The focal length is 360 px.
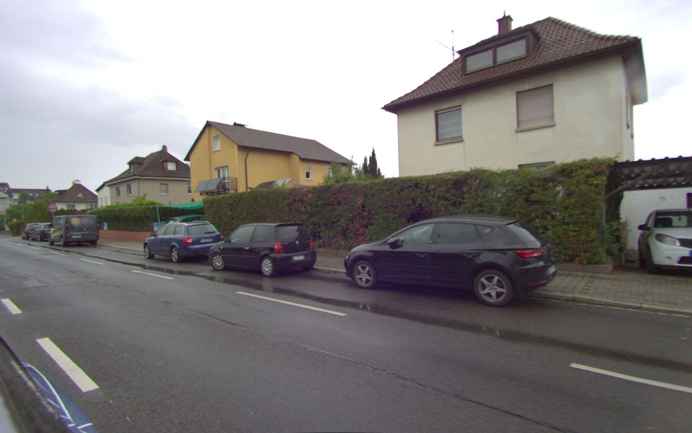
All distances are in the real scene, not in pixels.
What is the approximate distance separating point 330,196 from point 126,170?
4452 cm

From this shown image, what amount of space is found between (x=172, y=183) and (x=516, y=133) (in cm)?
3998

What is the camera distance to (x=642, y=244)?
380 inches

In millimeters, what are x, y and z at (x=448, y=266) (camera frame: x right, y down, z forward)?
(1888, 864, 6295)

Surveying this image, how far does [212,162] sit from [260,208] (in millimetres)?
18356

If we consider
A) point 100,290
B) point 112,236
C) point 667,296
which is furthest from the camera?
point 112,236

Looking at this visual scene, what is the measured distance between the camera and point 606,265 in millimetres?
7680

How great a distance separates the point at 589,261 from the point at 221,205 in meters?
14.6

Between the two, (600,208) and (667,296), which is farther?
(600,208)

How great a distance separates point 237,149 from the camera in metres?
28.7

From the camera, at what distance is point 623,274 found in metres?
7.41

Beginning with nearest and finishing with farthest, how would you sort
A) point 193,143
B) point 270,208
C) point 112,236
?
point 270,208
point 112,236
point 193,143

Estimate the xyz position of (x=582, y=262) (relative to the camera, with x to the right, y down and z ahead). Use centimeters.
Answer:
(531, 101, 790)

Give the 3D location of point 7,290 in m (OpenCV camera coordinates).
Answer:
(-7.75, 1.70, 8.36)

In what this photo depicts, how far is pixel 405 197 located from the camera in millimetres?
10736

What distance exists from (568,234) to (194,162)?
3171cm

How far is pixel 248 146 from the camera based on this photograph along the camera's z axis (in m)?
28.6

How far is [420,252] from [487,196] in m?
3.57

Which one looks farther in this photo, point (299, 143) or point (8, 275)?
point (299, 143)

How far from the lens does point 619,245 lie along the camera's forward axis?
7797 mm

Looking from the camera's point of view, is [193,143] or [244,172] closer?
[244,172]

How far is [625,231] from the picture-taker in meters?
7.57

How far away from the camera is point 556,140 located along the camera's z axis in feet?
43.9
